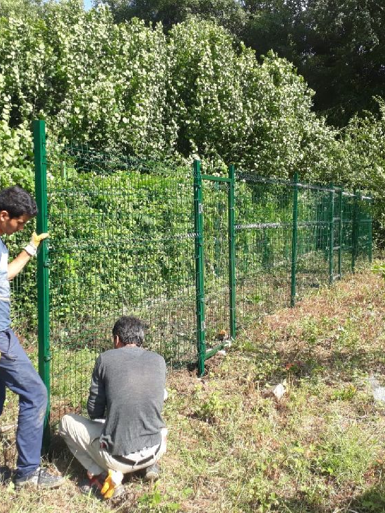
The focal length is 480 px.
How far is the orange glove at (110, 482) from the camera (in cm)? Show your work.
Edges: (110, 469), (110, 498)
Physical size ≈ 17.6 cm
Size in pixels = 498 − 469 = 29 px
Depth = focal length × physical size ÷ size in pixels = 480 × 17.6 ÷ 29 = 291.3 cm
